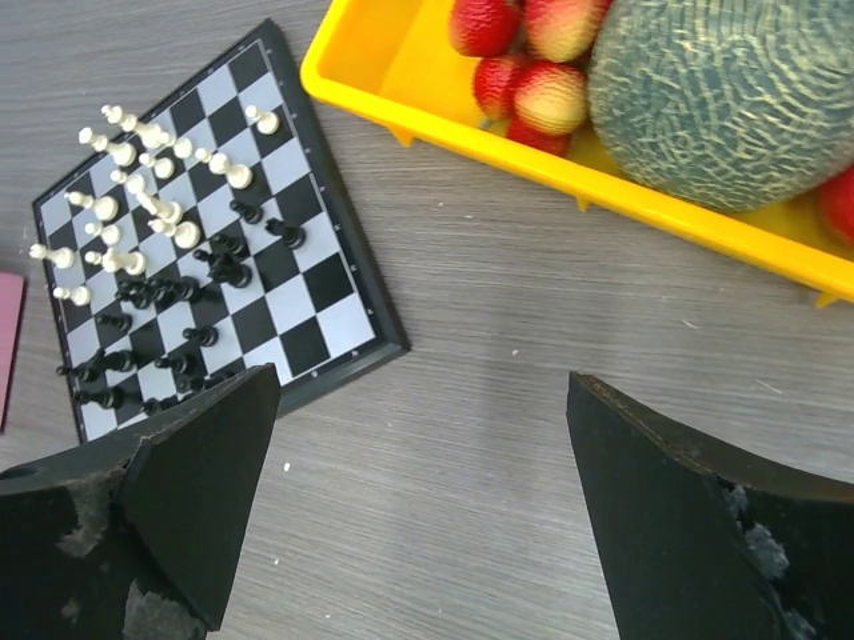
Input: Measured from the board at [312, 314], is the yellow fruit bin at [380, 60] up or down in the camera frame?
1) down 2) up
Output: 2
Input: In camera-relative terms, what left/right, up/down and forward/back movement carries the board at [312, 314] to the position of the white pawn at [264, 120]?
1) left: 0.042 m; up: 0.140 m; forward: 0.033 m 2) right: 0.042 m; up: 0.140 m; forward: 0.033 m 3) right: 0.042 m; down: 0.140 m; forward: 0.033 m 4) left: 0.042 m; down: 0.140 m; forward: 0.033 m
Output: 1
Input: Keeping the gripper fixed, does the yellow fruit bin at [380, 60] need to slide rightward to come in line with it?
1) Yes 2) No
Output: 1
